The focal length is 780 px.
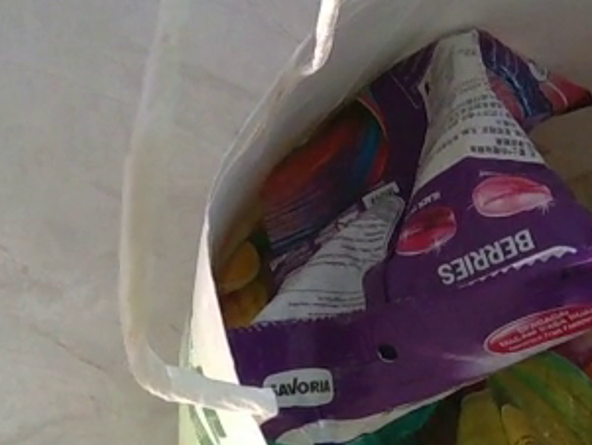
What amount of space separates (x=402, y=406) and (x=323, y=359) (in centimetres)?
2.5

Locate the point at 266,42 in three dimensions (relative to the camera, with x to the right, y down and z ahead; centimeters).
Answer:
(-1.7, -10.3, 45.2)

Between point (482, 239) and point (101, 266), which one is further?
point (101, 266)

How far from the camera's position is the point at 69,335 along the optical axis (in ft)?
1.210

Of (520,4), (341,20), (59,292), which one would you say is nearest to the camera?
(341,20)

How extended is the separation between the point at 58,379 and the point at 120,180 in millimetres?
105

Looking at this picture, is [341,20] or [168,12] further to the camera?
[168,12]

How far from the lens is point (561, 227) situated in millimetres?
176

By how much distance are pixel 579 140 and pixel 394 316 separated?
0.404 ft

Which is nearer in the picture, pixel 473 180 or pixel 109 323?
pixel 473 180

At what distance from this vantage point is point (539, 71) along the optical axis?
23.5 cm

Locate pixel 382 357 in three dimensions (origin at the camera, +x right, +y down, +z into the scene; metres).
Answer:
(0.022, 0.034, 0.193)

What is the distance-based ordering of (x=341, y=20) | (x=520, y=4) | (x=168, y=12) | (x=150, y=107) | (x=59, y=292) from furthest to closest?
(x=168, y=12) → (x=150, y=107) → (x=59, y=292) → (x=520, y=4) → (x=341, y=20)

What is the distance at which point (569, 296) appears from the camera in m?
0.166

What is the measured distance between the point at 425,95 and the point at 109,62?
0.789ft

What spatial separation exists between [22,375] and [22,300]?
36 mm

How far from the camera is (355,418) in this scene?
199 mm

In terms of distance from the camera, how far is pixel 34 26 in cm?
41.1

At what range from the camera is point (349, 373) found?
201 mm

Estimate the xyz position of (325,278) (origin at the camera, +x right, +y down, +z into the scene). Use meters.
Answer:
(0.008, 0.016, 0.218)

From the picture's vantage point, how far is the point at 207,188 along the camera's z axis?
413 millimetres

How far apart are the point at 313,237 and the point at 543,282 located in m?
0.085

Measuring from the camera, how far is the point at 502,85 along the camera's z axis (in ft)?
0.712
